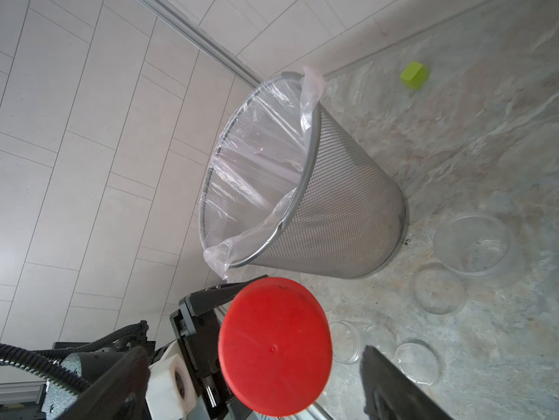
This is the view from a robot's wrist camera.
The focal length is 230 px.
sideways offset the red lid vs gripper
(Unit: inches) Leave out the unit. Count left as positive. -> -0.4
